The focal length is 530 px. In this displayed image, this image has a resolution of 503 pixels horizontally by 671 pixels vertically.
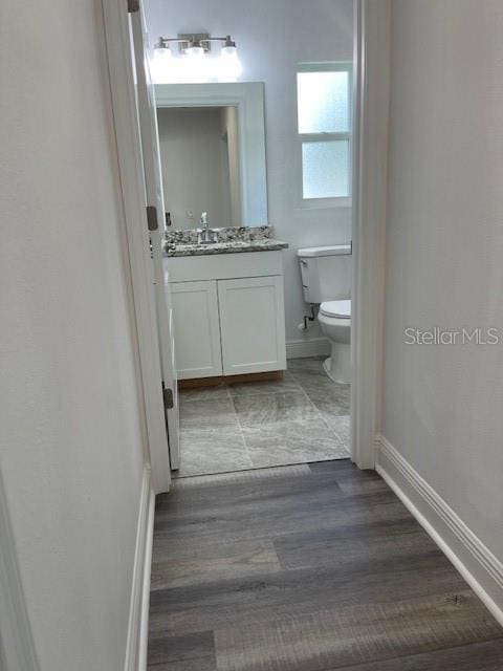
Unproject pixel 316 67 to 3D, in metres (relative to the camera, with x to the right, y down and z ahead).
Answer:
(0.42, -1.70, 3.38)

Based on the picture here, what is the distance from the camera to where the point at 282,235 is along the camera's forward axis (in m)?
3.58

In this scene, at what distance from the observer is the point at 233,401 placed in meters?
3.05

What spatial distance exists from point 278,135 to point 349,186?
0.59m

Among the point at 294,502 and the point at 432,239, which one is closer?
the point at 432,239

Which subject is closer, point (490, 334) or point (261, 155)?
point (490, 334)

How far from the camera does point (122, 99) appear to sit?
5.75 ft

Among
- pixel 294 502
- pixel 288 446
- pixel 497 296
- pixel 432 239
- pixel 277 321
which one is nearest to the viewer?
pixel 497 296

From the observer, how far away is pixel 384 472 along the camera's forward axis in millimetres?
2160

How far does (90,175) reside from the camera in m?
1.24

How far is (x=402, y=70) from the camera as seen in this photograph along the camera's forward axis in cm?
177

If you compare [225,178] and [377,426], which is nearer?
[377,426]

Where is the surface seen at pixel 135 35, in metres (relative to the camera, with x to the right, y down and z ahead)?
(-0.41, -1.06, 1.87)

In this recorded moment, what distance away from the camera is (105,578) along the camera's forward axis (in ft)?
3.23

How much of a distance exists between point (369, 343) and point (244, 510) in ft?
2.64

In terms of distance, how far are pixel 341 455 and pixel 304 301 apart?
157 cm

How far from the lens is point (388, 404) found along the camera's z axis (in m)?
2.11

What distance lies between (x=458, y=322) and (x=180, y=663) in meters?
1.17

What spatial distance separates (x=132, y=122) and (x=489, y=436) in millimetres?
1469

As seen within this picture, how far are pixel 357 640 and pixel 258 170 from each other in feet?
9.09

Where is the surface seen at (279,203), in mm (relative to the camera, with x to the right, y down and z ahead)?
(184, -871, 3523)

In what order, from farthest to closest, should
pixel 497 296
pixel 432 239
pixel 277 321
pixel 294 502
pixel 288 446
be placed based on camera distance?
1. pixel 277 321
2. pixel 288 446
3. pixel 294 502
4. pixel 432 239
5. pixel 497 296

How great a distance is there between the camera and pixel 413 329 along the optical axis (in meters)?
1.83
